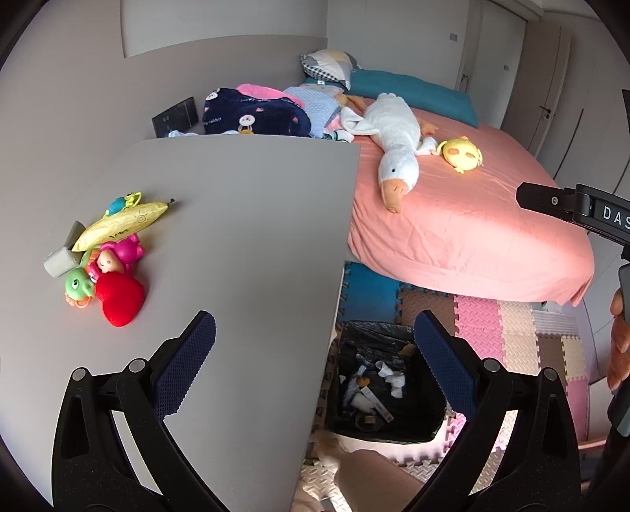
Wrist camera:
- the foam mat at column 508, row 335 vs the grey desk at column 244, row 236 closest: The grey desk.
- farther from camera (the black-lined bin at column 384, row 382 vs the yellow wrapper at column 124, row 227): The black-lined bin.
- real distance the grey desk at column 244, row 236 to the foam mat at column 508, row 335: 127.1 centimetres.
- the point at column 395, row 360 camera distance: 80.6 centimetres.
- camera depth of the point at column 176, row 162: 33.4 centimetres.
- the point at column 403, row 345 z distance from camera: 77.3 centimetres.
